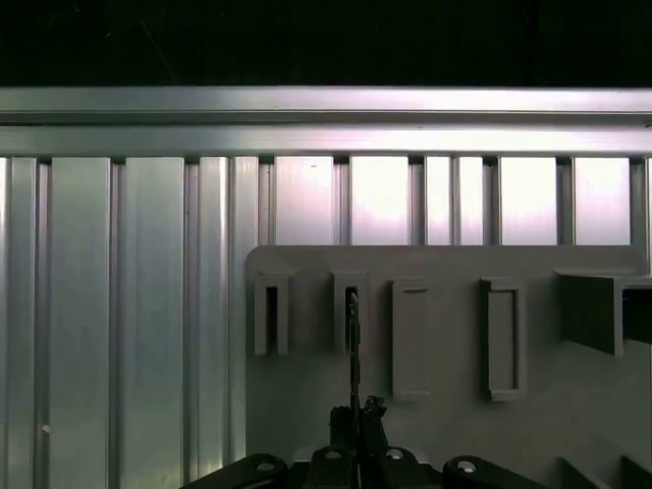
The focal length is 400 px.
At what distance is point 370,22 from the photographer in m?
1.02

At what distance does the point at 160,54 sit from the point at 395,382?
1075mm

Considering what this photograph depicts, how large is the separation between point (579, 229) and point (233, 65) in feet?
3.22

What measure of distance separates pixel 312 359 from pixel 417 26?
105.2 cm

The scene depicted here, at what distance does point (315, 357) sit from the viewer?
205mm

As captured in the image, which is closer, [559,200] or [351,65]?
[559,200]

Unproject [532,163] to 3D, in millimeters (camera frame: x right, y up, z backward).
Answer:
(110, 45, -213)

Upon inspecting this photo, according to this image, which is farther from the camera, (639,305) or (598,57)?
(598,57)

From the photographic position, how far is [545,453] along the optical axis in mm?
205

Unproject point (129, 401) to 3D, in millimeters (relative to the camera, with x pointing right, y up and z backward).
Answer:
(-103, -80, -209)

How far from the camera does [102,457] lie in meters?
0.21

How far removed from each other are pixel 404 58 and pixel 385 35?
0.257 ft

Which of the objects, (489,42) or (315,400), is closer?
(315,400)

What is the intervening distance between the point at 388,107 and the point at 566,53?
1085 mm

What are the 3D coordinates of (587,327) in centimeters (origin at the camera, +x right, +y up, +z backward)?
(12.1, -3.6, -18.5)

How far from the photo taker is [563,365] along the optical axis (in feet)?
0.68

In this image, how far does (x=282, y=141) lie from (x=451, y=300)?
0.12 meters

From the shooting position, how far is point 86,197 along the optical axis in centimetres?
21.0

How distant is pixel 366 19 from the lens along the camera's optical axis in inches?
40.18

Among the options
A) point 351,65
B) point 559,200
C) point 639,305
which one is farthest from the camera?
point 351,65

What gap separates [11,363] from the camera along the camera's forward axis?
208 mm

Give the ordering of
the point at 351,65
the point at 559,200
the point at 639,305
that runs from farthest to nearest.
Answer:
1. the point at 351,65
2. the point at 559,200
3. the point at 639,305

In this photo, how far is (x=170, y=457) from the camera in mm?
210
